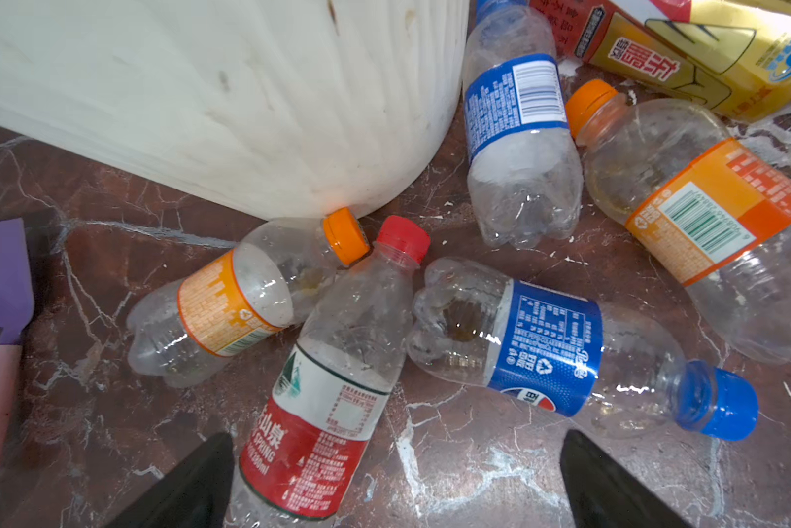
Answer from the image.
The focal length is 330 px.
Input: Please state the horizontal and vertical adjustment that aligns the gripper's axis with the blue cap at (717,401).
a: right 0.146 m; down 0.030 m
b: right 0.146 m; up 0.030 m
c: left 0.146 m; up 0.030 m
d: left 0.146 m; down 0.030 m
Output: a
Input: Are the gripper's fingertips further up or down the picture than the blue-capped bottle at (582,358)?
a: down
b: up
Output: a
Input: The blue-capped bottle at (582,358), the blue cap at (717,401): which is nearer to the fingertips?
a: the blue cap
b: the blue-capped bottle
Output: b
